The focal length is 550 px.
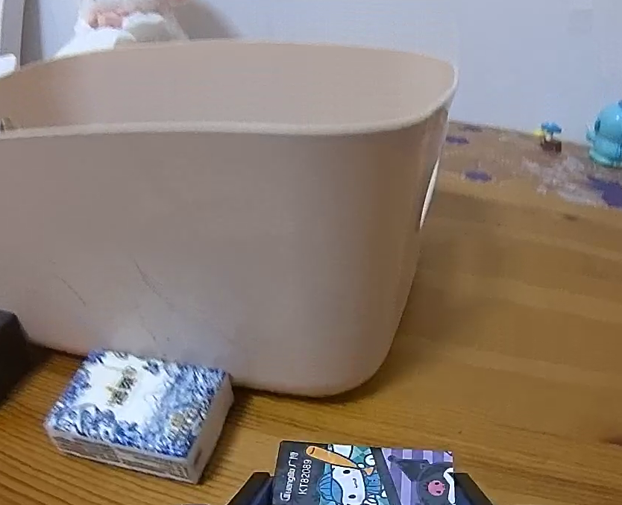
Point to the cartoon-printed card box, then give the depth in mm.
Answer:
[364, 492], 121 mm

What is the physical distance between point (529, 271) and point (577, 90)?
34.8 cm

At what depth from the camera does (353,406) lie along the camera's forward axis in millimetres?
229

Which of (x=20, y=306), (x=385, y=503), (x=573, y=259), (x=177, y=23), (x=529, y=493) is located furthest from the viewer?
(x=177, y=23)

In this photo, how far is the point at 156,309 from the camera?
0.209m

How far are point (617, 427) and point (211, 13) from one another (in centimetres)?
63.4

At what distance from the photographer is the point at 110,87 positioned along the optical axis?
15.19 inches

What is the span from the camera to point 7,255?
0.709 ft

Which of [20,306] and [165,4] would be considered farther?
[165,4]

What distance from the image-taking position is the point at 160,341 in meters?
0.219

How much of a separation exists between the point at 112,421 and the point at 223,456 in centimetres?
4.5

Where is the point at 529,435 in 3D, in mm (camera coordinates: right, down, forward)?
(91, 74, 210)

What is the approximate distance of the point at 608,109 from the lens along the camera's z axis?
51.1cm

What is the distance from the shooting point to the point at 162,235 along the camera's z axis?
18.8 cm

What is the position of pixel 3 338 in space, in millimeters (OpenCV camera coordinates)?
(-144, 33, 231)

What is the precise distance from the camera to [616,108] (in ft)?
1.655

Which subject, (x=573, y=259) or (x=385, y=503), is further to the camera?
(x=573, y=259)

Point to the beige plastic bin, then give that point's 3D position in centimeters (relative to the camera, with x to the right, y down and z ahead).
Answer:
[172, 224], at (-4.6, -1.0, 18.4)
